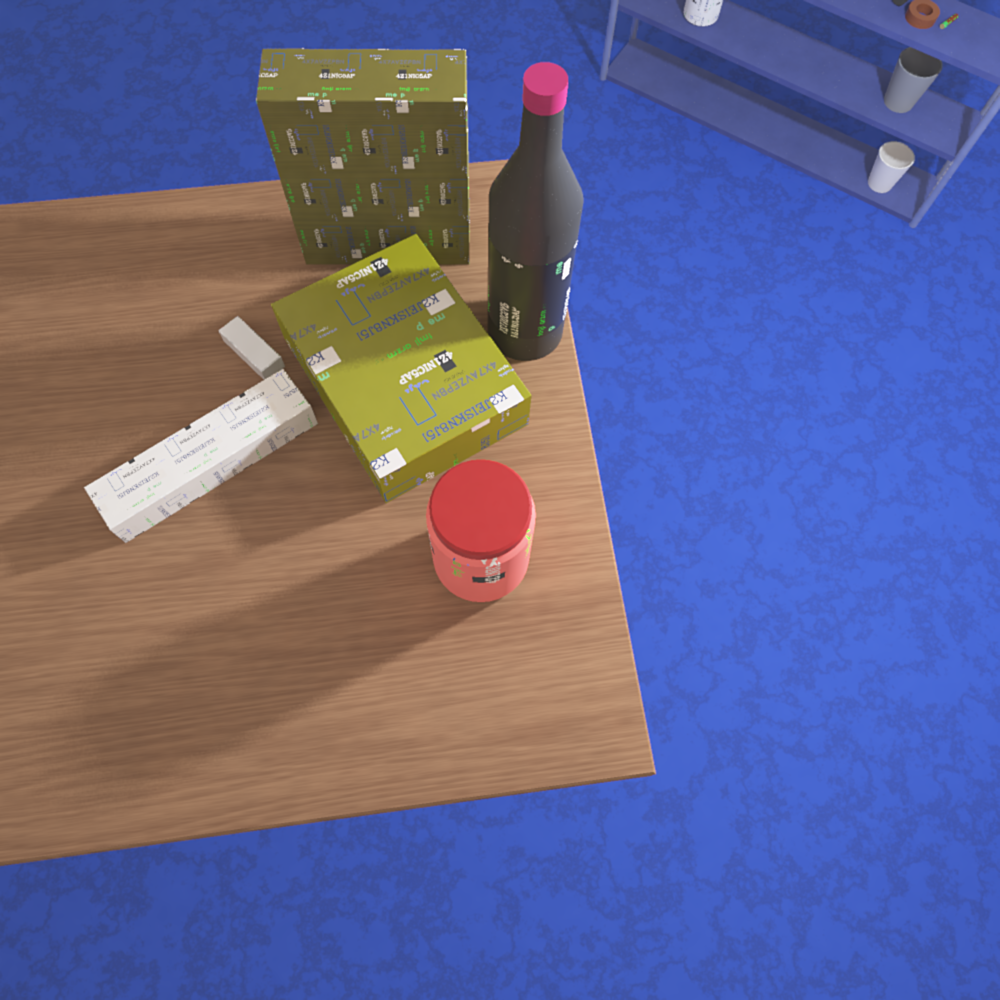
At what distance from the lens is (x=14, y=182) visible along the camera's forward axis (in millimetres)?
1971

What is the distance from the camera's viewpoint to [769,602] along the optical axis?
5.359 feet

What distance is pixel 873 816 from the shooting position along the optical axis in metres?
1.49

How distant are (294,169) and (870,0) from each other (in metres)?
1.47

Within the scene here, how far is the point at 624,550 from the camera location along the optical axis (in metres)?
1.67

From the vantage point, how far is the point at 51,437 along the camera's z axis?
79.9 centimetres

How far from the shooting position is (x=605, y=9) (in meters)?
2.21

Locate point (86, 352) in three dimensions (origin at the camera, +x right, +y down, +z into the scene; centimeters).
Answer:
(-40.4, -14.4, 83.3)

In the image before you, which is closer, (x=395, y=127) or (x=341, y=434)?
(x=395, y=127)

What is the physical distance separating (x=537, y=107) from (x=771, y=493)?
127.9cm

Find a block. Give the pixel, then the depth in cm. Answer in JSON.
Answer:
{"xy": [251, 348], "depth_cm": 81.5}

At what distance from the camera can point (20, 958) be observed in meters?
1.39

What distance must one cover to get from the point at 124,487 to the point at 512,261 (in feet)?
1.27

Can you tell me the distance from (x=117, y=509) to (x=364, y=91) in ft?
1.33

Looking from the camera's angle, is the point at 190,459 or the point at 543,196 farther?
the point at 190,459

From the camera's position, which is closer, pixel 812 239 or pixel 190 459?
pixel 190 459

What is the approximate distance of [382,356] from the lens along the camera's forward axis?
769 millimetres

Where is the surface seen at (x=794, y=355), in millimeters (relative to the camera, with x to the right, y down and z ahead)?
(635, -312, 1838)
